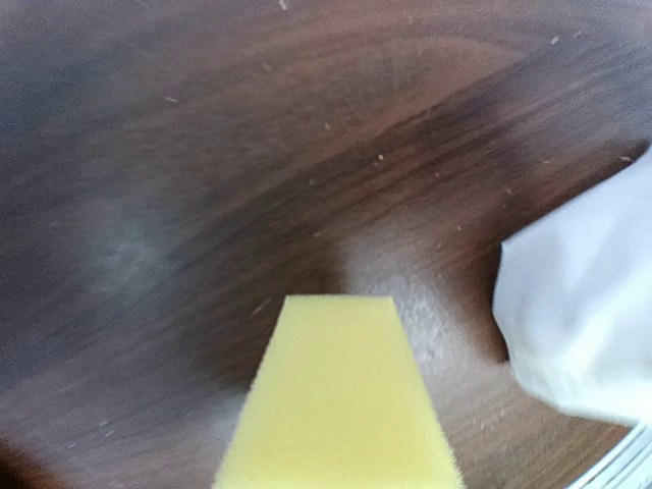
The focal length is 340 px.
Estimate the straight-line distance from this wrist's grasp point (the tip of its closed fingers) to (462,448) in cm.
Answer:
8.7

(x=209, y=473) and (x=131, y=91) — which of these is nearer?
(x=131, y=91)

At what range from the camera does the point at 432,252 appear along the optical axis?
12.5 cm

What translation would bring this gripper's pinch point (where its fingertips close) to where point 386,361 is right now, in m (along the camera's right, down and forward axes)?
(0.009, -0.032, -0.028)

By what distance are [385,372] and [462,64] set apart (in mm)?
121

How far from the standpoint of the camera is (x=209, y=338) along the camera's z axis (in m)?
0.117

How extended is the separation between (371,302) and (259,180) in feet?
0.183

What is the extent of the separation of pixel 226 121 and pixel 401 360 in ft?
0.310

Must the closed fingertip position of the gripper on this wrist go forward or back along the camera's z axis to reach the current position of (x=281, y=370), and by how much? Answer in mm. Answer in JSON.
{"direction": "back", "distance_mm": 31}

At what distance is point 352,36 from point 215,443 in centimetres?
17.0

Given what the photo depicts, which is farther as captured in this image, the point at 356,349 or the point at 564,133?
the point at 564,133

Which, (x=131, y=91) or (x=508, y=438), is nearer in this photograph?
(x=131, y=91)

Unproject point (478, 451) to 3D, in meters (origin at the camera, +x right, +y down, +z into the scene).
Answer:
(0.072, 0.099, 0.143)

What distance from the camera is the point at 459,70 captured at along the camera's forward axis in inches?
4.65

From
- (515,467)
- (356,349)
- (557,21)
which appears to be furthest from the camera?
(515,467)

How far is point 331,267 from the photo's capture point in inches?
4.74

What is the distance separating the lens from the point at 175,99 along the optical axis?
0.105 m

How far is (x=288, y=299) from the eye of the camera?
9.9 centimetres

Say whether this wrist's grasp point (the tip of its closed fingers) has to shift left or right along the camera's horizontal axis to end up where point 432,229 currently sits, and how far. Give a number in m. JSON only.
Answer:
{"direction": "right", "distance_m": 0.035}

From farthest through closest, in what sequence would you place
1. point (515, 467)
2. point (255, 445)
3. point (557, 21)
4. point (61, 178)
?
point (515, 467), point (557, 21), point (61, 178), point (255, 445)

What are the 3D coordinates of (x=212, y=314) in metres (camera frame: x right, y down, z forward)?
(-0.044, 0.021, 0.116)

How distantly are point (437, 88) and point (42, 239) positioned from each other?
0.167 m

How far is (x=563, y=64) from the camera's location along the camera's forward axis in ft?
0.410

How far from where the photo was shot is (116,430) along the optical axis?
0.378ft

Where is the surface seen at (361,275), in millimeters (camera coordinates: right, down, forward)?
(9, 7, 122)

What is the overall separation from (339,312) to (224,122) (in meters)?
0.075

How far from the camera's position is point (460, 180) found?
0.405 ft
